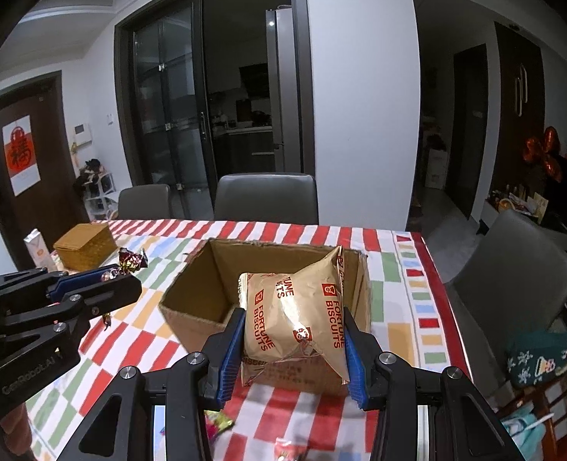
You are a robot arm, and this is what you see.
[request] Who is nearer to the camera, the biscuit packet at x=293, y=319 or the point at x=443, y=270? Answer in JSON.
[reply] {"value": "biscuit packet at x=293, y=319"}
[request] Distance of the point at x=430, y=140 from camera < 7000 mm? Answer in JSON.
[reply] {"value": true}
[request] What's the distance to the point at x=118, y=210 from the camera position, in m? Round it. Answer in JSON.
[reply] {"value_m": 0.92}
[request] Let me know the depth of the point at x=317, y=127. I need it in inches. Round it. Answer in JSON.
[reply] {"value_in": 49}
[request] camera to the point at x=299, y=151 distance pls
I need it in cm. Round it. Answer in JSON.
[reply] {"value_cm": 144}
